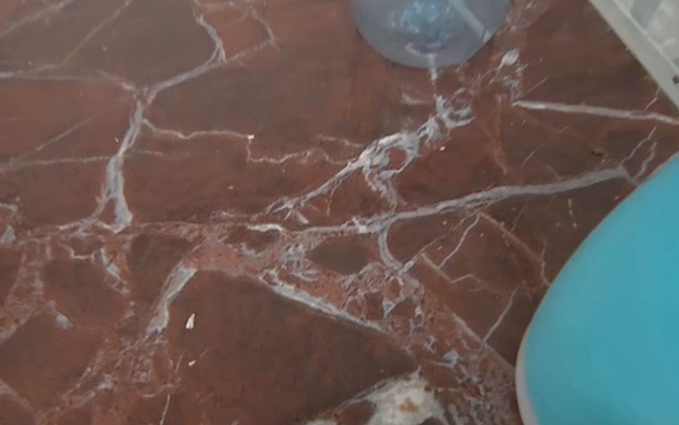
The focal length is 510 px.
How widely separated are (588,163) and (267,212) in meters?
0.150

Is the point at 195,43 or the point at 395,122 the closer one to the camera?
the point at 395,122

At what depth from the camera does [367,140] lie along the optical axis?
0.820 ft

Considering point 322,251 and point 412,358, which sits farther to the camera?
point 322,251

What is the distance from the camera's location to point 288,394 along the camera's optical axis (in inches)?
7.27

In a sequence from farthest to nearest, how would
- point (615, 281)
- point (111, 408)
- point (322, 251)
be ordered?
point (322, 251), point (111, 408), point (615, 281)

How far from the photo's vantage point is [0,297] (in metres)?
0.212

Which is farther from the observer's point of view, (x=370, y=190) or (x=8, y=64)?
(x=8, y=64)

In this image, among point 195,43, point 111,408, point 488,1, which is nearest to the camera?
point 111,408

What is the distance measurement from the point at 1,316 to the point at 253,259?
101 millimetres

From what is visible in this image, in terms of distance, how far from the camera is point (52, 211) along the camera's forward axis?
234 millimetres

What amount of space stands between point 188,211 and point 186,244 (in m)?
0.016

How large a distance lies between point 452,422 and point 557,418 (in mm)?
40

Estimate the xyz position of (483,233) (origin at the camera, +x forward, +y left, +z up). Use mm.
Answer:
(218, -62, -9)

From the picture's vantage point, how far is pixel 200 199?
0.235 meters

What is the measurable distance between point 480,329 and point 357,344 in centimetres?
4.8

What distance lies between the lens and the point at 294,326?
199mm

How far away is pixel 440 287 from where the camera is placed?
20.5cm

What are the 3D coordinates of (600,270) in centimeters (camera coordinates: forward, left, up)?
(13.0, -6.8, -1.4)

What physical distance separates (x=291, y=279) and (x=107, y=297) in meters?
0.074

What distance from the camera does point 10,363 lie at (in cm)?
19.6

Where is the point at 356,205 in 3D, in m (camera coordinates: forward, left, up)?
(0.229, -0.008, 0.003)

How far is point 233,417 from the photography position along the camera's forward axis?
0.594 feet
